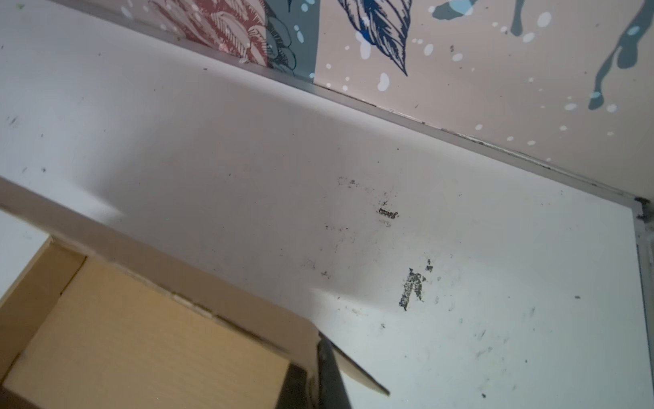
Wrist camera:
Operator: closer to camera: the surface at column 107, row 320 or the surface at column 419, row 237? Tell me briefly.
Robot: Going with the surface at column 107, row 320.
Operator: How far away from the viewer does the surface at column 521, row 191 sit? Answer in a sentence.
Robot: The surface at column 521, row 191 sits about 16.1 inches away.
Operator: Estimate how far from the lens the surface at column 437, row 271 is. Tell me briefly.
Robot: 13.9 inches, roughly.
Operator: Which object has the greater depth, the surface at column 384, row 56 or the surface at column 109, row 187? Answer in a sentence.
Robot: That's the surface at column 384, row 56.
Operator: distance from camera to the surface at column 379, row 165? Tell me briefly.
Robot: About 15.7 inches from the camera.
